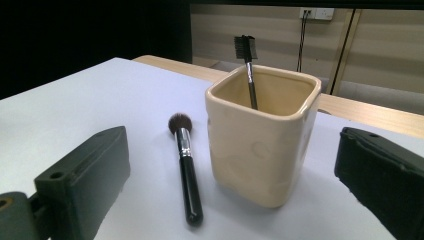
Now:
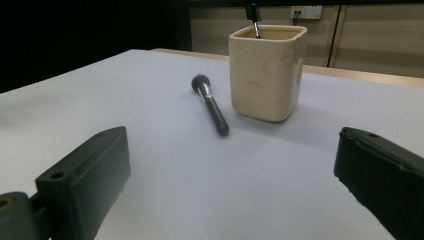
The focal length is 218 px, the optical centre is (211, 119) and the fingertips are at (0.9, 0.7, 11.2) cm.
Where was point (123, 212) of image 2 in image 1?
out of view
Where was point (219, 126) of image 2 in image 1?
[189, 213]
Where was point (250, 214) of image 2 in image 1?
out of view
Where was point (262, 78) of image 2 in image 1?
[250, 159]
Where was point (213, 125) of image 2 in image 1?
[183, 206]
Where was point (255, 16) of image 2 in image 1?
[248, 53]
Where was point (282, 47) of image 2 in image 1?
[280, 126]
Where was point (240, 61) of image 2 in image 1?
[221, 130]
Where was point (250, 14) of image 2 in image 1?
[241, 50]
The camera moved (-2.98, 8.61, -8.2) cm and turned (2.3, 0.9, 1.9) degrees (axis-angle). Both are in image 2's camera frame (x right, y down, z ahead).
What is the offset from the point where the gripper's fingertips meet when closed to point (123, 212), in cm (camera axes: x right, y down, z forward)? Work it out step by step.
Match in image 1: out of view, so can't triangulate
Depth by eye: about 19.6 cm
Right of the camera = (x - centre x) * depth / focal length = (123 - 211) * 19.6 / 218 = -7.9 cm
Down from the camera = (y - centre y) * depth / focal length = (212 - 119) * 19.6 / 218 = 8.4 cm
From the fingertips = (right, down, depth) - fingertips = (-7.9, 8.4, 19.6) - (0.9, 0.7, 11.2) = (-8.8, 7.7, 8.4) cm
Would the fingertips close on that exact spot? no
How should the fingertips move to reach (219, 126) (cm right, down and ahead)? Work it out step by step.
Match in image 1: (189, 213)
Lens distortion: small
Without the rotation = (189, 213) rotated by (-2.3, -0.9, -1.9) degrees = (188, 224)
Shift in y = 224 - 126 = 98 px
Pixels from centre = 224 - 119 = 105 px
Depth = (focal length * move down - pixels from centre * move ahead) / shift = (218 * 8.61 - 105 * (-8.2)) / 98 = (1876.98 - (-861)) / 98 = 2737.98 / 98 = 27.9 cm
Right of the camera = (x - centre x) * depth / focal length = (219 - 211) * 27.9 / 218 = 1.0 cm
Down from the camera = (y - centre y) * depth / focal length = (126 - 119) * 27.9 / 218 = 0.9 cm
From the fingertips = (right, down, depth) - fingertips = (1.0, 0.9, 27.9) - (0.9, 0.7, 11.2) = (0.1, 0.2, 16.7) cm
Would the fingertips close on that exact spot? no
